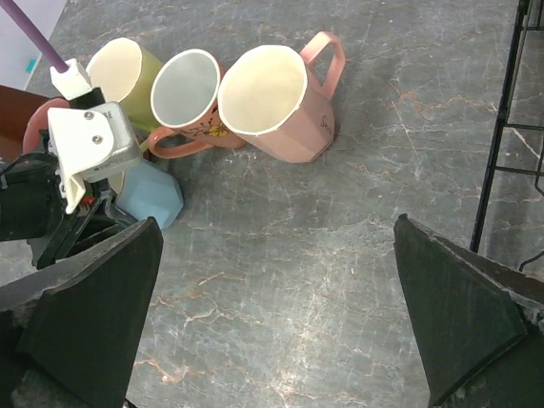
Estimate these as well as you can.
Hooking the peach-handled mug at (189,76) and towing it leftward across the picture would take it which way, away from the centre or toward the centre?
=> away from the centre
In a left-to-right scan of the image, is the peach-handled mug met before or after the midpoint?
=> before
If someone wants to set a spoon beside the yellow cup on the side opposite the gripper, which side, left or right, in the camera's view should they use?
=> left
